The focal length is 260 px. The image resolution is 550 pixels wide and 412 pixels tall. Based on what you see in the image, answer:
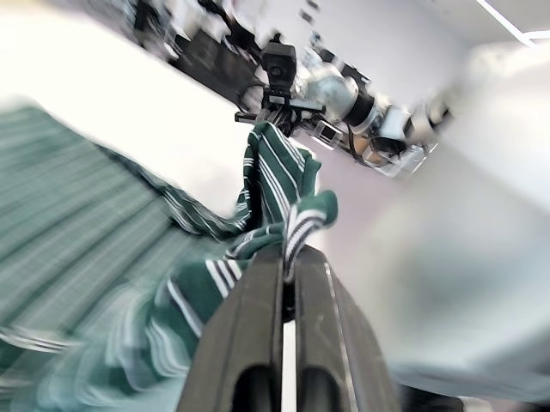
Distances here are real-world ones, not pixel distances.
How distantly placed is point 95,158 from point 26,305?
215 millimetres

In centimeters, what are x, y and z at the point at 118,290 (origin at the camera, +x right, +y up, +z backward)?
(-13.9, -5.6, -22.2)

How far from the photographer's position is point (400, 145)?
466 mm

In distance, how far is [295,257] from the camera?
0.263 ft

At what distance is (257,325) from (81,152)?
36.2cm

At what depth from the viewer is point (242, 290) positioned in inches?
2.69

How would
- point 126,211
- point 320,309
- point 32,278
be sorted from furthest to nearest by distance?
1. point 126,211
2. point 32,278
3. point 320,309

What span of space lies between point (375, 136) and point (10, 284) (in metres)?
0.508

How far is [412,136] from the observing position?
1.445 ft

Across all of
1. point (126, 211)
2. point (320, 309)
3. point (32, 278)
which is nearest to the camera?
point (320, 309)

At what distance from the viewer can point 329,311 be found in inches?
2.50

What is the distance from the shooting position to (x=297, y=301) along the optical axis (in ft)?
0.217

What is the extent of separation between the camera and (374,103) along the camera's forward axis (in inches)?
17.97

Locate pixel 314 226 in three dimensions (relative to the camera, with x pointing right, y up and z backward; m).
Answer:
(0.011, -0.001, -0.088)

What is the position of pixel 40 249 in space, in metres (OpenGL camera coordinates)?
(-0.184, -0.019, -0.198)

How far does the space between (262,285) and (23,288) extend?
193 mm

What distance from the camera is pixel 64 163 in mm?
287

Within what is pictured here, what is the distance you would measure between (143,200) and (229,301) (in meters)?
0.288

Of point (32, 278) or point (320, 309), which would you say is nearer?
point (320, 309)

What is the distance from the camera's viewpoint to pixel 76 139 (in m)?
0.326

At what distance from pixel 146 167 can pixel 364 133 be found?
1.224ft

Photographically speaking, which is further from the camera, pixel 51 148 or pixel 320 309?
pixel 51 148

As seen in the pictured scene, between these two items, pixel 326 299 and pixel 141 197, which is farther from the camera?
pixel 141 197
